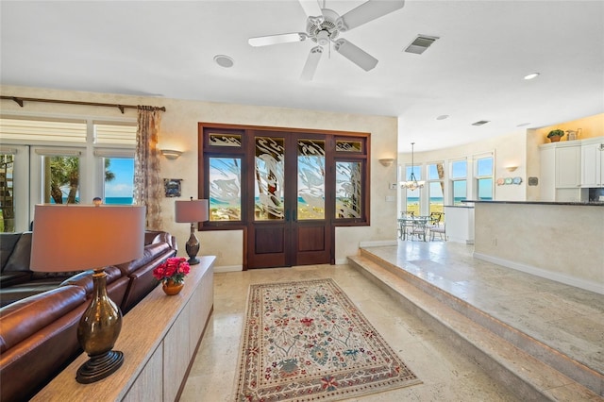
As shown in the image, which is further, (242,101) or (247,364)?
(242,101)

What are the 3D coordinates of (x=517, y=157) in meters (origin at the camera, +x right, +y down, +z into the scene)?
(5.60, -1.14, 6.03)

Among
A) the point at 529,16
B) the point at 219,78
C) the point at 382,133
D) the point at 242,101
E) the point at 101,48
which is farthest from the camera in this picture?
the point at 382,133

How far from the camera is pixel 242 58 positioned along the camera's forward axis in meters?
2.90

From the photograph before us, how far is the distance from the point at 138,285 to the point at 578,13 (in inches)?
179

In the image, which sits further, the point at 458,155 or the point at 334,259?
the point at 458,155

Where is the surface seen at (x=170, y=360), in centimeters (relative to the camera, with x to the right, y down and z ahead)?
(-84, 101, 148)

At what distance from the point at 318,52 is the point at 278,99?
202cm

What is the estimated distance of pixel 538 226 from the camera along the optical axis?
11.1 ft

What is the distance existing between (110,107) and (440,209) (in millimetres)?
9747

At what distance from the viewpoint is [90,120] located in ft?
12.8

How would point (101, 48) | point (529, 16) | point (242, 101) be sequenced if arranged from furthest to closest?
point (242, 101)
point (101, 48)
point (529, 16)

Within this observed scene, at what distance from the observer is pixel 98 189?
4.04m

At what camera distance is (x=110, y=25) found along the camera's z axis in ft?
7.76

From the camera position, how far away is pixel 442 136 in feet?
21.6

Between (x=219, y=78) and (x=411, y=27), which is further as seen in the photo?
(x=219, y=78)

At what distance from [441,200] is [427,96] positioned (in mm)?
5611

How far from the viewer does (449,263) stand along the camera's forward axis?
3.91 m

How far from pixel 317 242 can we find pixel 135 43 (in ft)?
13.3

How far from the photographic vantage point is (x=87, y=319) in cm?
100

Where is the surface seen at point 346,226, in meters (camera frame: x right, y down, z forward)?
(0.95, 0.53, 4.91)

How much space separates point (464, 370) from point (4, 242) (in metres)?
4.89

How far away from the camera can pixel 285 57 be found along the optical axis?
287 cm
